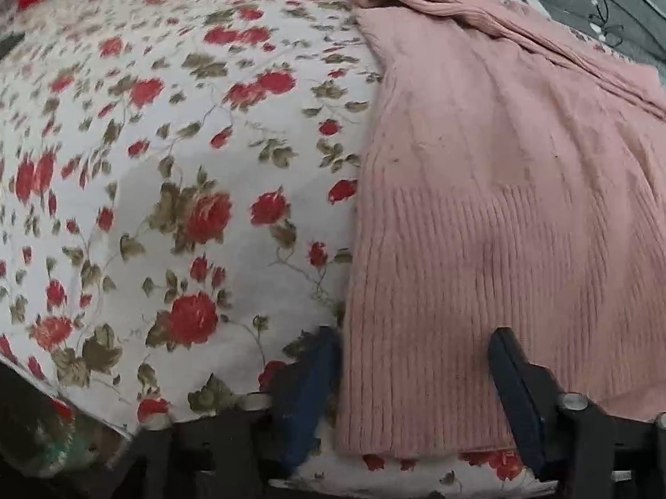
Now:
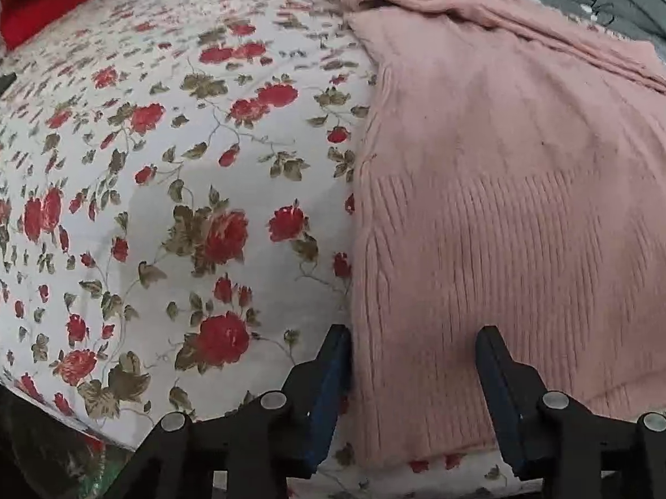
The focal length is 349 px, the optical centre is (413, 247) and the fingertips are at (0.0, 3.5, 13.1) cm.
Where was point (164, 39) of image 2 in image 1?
[172, 15]
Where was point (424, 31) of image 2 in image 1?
[430, 33]
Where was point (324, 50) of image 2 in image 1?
[327, 42]
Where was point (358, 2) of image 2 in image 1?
out of view
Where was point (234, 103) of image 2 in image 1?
[232, 86]
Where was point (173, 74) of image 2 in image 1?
[177, 51]
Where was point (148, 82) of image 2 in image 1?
[152, 56]
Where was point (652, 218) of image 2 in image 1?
[643, 243]
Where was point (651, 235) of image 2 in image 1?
[642, 259]
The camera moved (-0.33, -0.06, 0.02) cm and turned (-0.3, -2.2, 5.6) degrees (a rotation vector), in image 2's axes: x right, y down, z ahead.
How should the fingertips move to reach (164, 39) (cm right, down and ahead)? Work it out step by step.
In image 1: (172, 15)
Lens distortion: too large to triangulate
Estimated depth ~ 16.7 cm
Right of the camera ~ -17.9 cm
Down from the camera ~ -14.9 cm
Offset = (right, down, depth) - fingertips = (-17.9, -14.9, 16.7) - (0.0, 3.5, 13.1) = (-17.9, -18.4, 3.6) cm
Between the fingers? no
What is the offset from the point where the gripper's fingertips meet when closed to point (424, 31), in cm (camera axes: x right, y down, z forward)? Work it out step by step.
In image 1: (430, 33)
Lens distortion: too large to triangulate
Estimated depth ~ 20.4 cm
Right of the camera ~ 0.7 cm
Down from the camera ~ -14.7 cm
Offset = (right, down, depth) - fingertips = (0.7, -14.7, 20.4) - (0.0, 3.5, 13.1) = (0.7, -18.2, 7.3) cm
Between the fingers? no
